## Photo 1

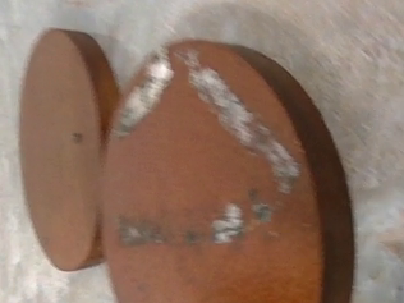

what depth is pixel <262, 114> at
roughly 11.6 centimeters

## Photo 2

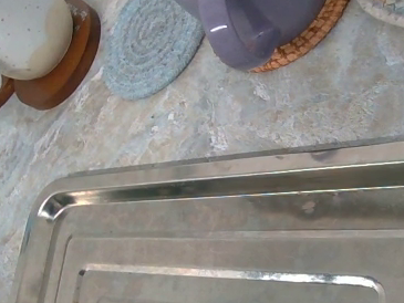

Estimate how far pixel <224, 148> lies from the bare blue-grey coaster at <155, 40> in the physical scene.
roughly 11.9 centimeters

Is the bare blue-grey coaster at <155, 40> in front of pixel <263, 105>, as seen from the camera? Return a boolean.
false

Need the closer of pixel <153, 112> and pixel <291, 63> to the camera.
pixel <291, 63>

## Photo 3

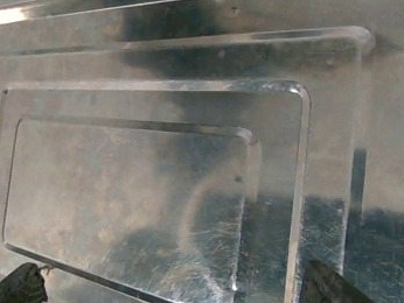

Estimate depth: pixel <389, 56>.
roughly 17.9 centimeters

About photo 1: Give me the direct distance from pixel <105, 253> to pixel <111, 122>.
roughly 5.1 centimeters

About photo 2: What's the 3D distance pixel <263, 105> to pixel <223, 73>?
roughly 4.6 centimeters

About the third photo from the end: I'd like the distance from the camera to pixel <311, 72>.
roughly 12.0 centimeters

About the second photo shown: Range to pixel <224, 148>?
roughly 27.7 centimeters

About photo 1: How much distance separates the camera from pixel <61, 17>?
roughly 24.7 centimeters

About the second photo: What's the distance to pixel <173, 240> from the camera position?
roughly 27.6 centimeters

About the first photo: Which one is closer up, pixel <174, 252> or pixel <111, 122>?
pixel <174, 252>

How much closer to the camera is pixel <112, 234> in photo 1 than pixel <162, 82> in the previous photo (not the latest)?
14.4 centimeters

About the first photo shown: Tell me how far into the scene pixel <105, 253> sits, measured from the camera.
roughly 18.9 centimeters

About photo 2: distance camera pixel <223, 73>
roughly 29.9 centimeters

